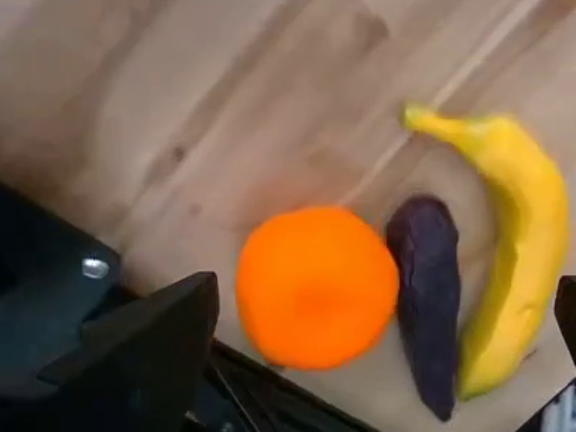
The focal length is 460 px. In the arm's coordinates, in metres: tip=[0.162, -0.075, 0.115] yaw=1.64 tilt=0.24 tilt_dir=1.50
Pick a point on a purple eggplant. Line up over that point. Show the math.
Purple eggplant: at (428, 298)
Where the gripper would land: (313, 156)
Offset right in the picture ~ 0.057 m
Offset up in the picture ~ -0.078 m
Picture right, in the arm's axes = (cos(yaw), sin(yaw)) = (cos(1.64), sin(1.64)) = (-0.069, 0.998)
Picture up, in the arm's axes = (-sin(yaw), cos(yaw)) = (-0.998, -0.069)
Move = offset right * picture right + offset up * picture up = 0.057 * (-0.069, 0.998) + (-0.078) * (-0.998, -0.069) = (0.074, 0.062) m
New position = tip + move = (0.162, -0.075) + (0.074, 0.062) = (0.236, -0.013) m
Distance to move = sqrt(0.074**2 + 0.062**2) = 0.097 m
Lined up before moving (within 0.02 m)? 0.097 >= 0.02, so no
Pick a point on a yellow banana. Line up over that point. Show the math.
Yellow banana: at (510, 242)
Where the gripper would land: (313, 156)
Offset right in the picture ~ 0.104 m
Offset up in the picture ~ -0.049 m
Picture right, in the arm's axes = (cos(yaw), sin(yaw)) = (cos(1.64), sin(1.64)) = (-0.069, 0.998)
Picture up, in the arm's axes = (-sin(yaw), cos(yaw)) = (-0.998, -0.069)
Move = offset right * picture right + offset up * picture up = 0.104 * (-0.069, 0.998) + (-0.049) * (-0.998, -0.069) = (0.042, 0.107) m
New position = tip + move = (0.162, -0.075) + (0.042, 0.107) = (0.204, 0.032) m
Distance to move = sqrt(0.042**2 + 0.107**2) = 0.115 m
Lined up before moving (within 0.02 m)? 0.115 >= 0.02, so no
